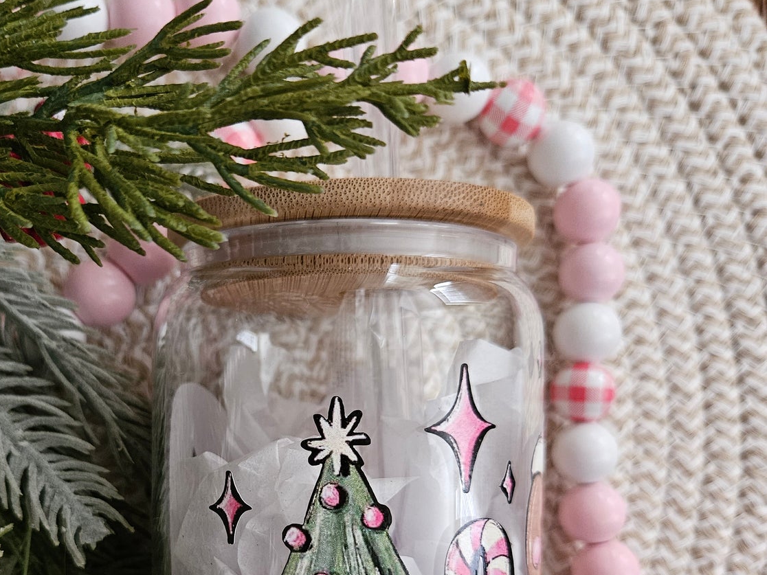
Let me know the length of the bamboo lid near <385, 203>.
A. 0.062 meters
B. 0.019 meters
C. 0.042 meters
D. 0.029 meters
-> A
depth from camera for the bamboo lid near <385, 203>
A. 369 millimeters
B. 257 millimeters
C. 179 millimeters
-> B
